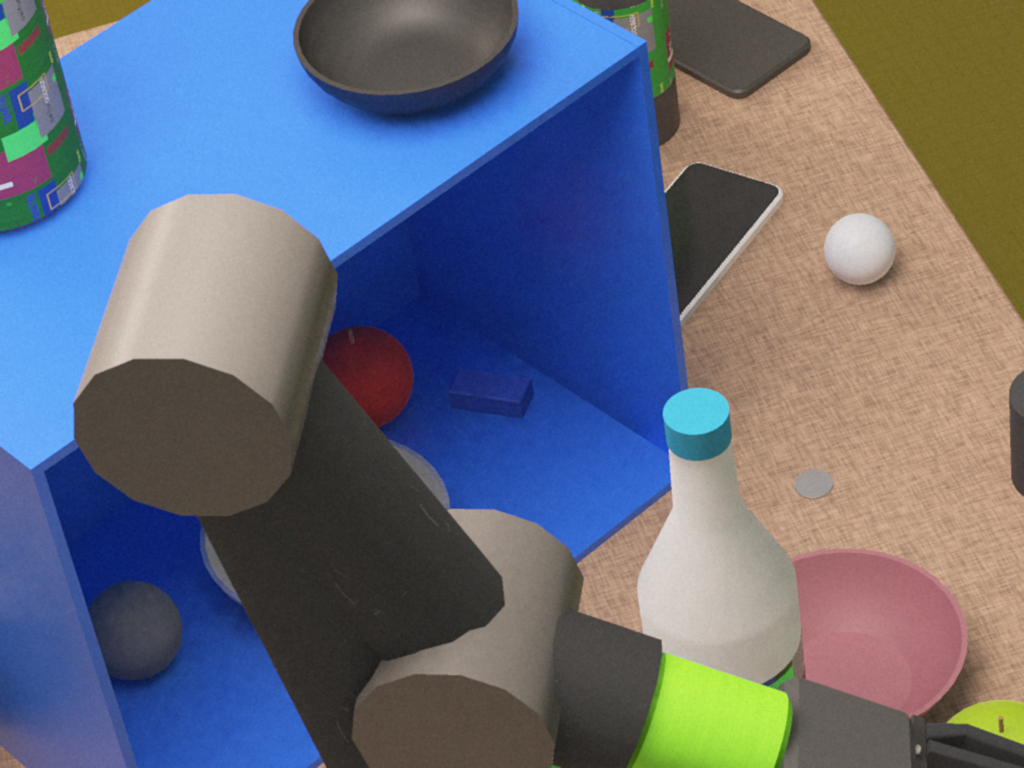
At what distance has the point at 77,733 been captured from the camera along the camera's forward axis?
165.4 cm

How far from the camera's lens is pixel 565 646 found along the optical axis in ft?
4.138

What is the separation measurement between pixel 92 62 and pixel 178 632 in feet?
1.037

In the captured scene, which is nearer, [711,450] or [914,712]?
[711,450]

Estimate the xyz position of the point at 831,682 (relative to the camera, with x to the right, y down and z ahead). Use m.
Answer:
(0.171, 0.159, 1.729)

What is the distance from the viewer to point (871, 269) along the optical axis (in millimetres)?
1934

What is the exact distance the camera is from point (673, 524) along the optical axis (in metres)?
1.509

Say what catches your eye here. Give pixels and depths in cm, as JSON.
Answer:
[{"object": "bottle", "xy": [718, 559], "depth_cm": 150.2}, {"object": "phone", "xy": [732, 45], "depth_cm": 213.0}]

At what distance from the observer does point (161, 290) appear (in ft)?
3.748

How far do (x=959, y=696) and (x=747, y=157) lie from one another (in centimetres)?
46.9

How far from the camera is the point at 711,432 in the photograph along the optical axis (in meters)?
1.456

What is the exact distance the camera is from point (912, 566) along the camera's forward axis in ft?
5.699

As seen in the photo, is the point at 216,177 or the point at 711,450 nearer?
the point at 711,450

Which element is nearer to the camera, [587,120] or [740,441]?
[587,120]

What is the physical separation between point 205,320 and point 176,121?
21.14 inches

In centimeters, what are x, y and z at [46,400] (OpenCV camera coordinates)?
(-21.7, 0.8, 151.0)

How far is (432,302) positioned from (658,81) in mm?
208

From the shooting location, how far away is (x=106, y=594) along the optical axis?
1.768 meters
